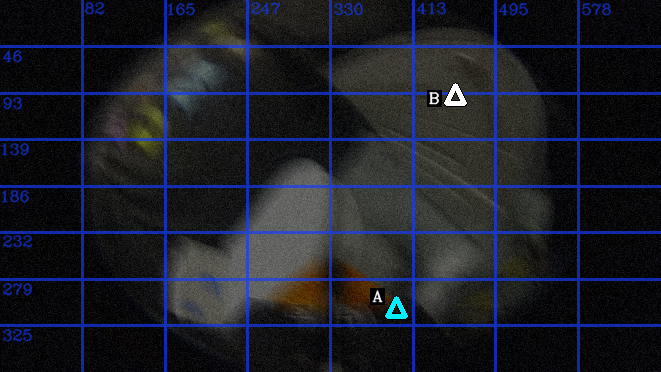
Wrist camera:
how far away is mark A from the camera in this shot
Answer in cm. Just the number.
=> 6.4
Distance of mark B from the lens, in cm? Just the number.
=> 8.7
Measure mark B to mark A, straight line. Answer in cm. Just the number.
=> 17.4
